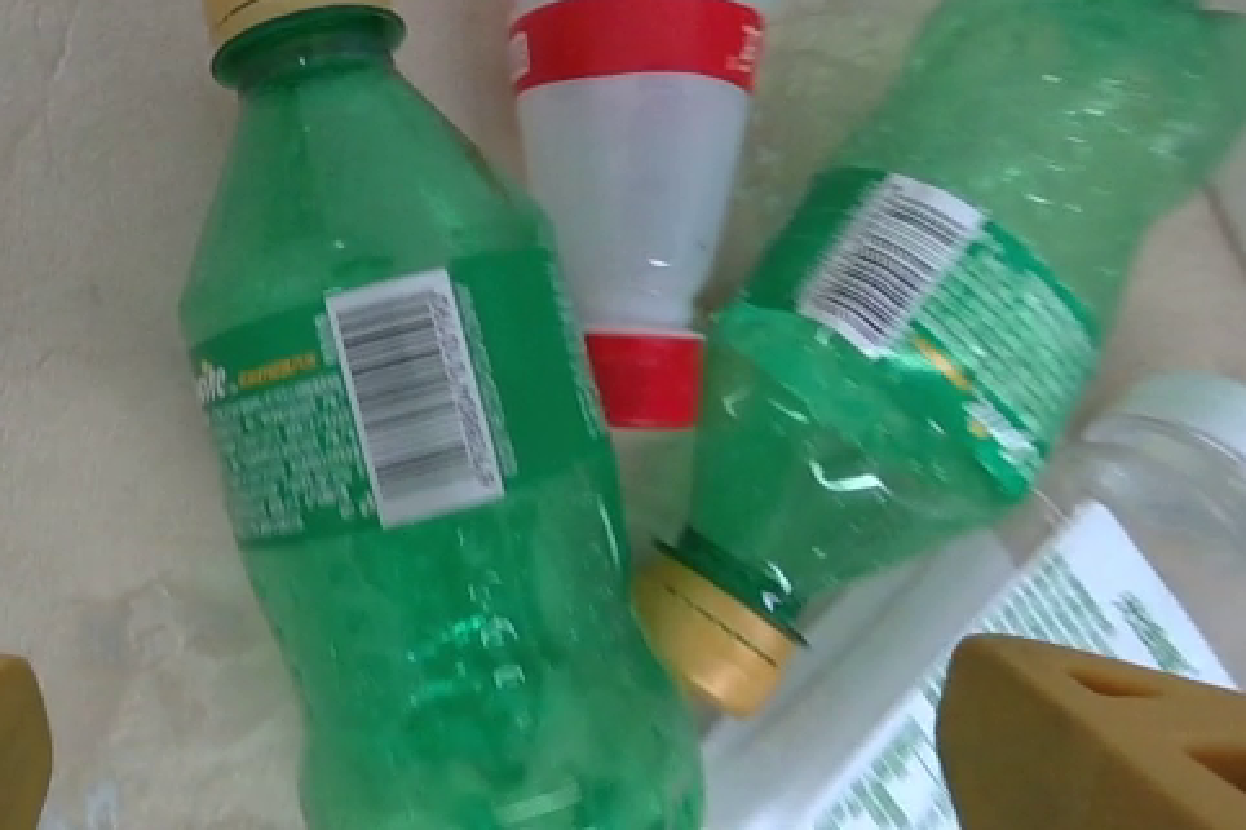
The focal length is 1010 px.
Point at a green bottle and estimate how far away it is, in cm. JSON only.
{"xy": [409, 562], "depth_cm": 13.4}
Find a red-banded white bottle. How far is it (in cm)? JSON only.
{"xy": [655, 19], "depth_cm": 17.3}
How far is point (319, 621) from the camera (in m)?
0.139
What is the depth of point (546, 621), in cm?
14.0
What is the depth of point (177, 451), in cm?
18.3
